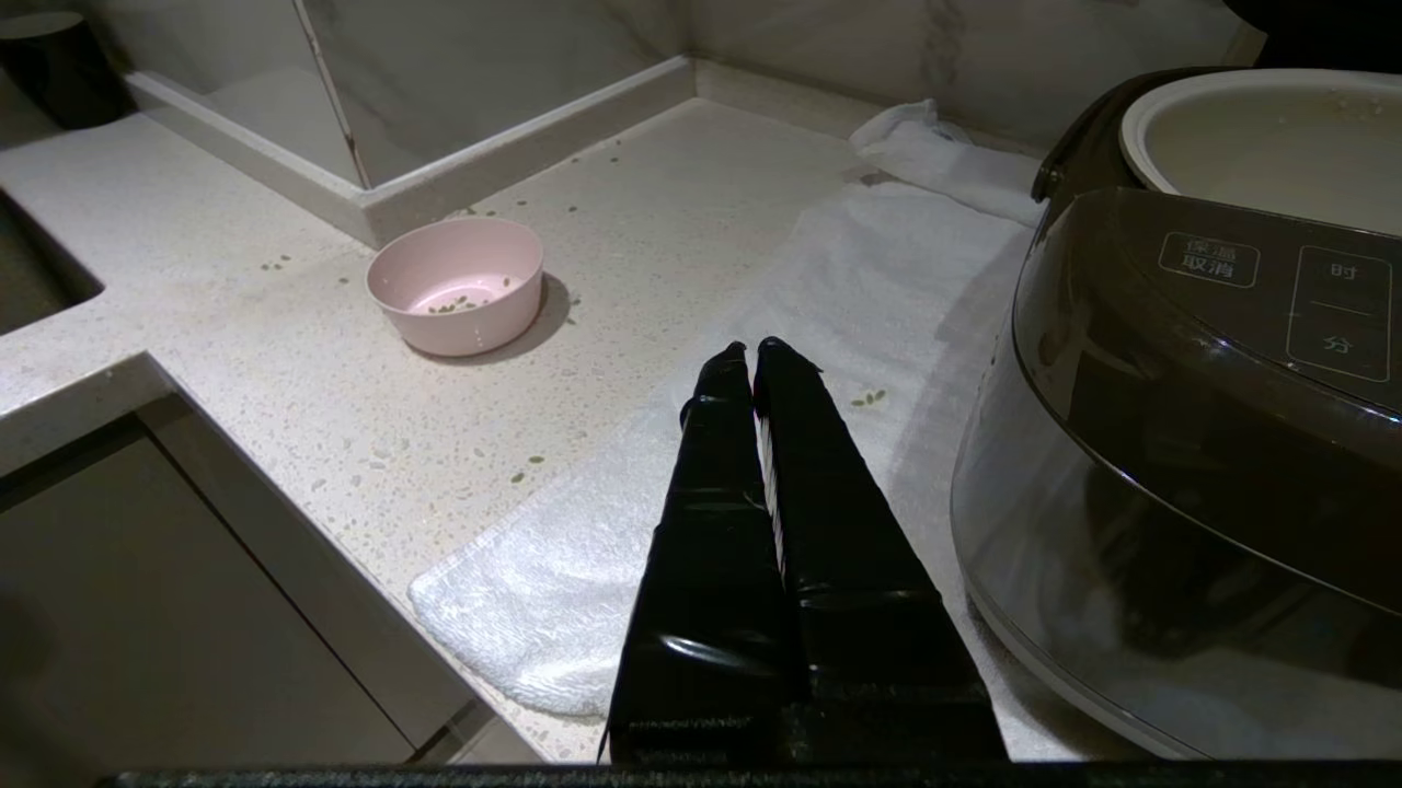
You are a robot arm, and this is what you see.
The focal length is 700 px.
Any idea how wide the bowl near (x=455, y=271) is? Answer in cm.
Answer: 12.0 cm
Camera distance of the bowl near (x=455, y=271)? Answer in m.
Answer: 0.531 m
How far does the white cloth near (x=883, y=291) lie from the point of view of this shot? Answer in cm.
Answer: 50.7 cm
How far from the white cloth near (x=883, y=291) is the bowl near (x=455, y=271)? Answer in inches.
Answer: 12.6 in
